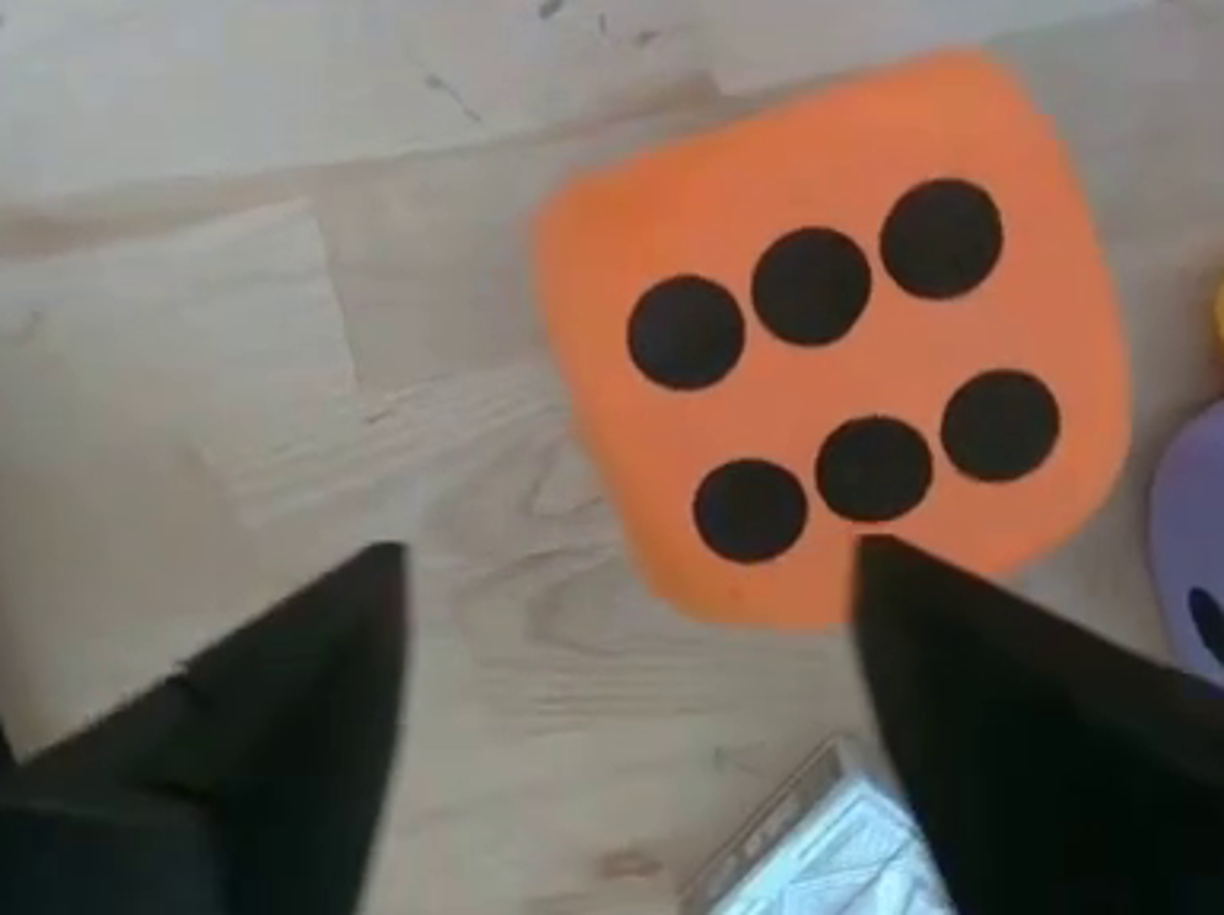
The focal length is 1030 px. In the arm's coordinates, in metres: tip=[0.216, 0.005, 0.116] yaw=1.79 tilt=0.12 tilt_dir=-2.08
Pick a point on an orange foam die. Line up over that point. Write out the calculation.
Orange foam die: at (840, 332)
Going straight down, the gripper lands at: (625, 436)
Offset right in the image ~ 0.029 m
Offset up in the image ~ 0.017 m
Image right, in the arm's axes = (cos(yaw), sin(yaw)) = (cos(1.79), sin(1.79)) = (-0.217, 0.976)
Image up, in the arm's axes = (-sin(yaw), cos(yaw)) = (-0.976, -0.217)
Move = offset right * image right + offset up * image up = 0.029 * (-0.217, 0.976) + 0.017 * (-0.976, -0.217) = (-0.023, 0.025) m
Goal = tip + move = (0.216, 0.005) + (-0.023, 0.025) = (0.193, 0.030) m
Distance to move = sqrt((-0.023)**2 + 0.025**2) = 0.034 m
Lined up to begin with (within 0.02 m)? 0.034 >= 0.02, so no
